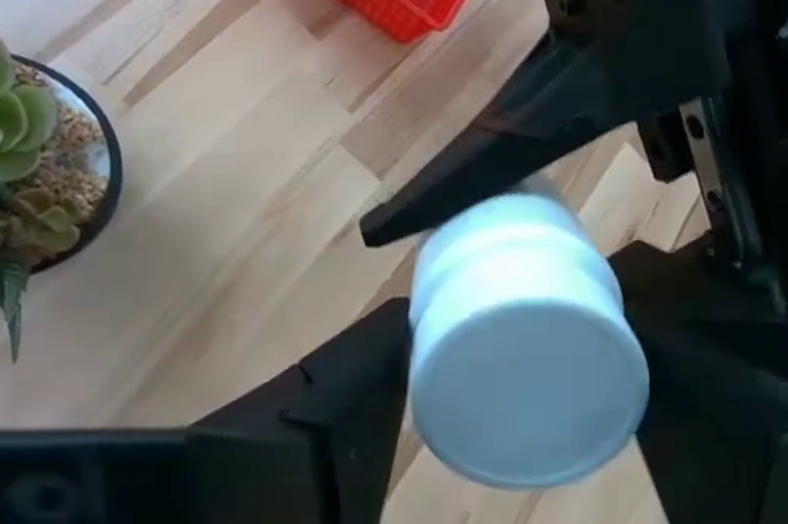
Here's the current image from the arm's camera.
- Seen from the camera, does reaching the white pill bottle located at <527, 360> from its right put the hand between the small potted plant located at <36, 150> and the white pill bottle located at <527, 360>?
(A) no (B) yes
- (A)
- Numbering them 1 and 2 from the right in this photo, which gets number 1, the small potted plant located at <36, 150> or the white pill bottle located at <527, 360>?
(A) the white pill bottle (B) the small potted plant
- (A)
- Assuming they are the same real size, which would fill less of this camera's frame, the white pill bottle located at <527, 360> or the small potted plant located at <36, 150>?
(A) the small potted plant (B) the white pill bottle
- (A)
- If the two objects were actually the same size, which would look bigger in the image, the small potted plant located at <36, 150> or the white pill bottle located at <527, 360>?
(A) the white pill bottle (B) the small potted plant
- (A)
